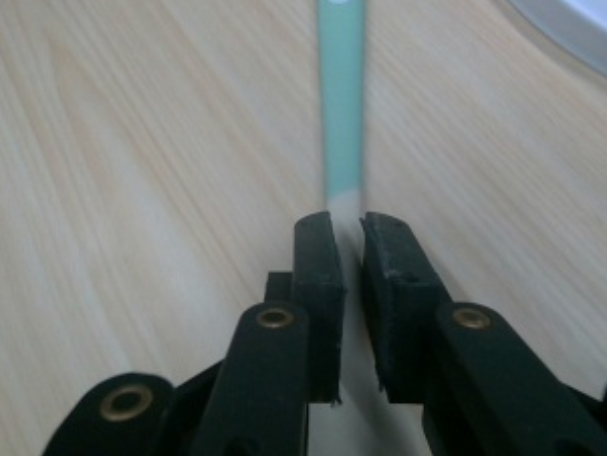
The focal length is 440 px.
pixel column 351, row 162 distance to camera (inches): 4.8
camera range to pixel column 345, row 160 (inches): 4.8
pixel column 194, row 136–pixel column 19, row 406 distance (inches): 3.4
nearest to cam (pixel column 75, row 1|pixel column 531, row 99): pixel column 531, row 99
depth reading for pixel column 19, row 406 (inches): 4.4
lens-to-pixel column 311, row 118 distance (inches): 5.1
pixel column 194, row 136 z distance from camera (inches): 5.2
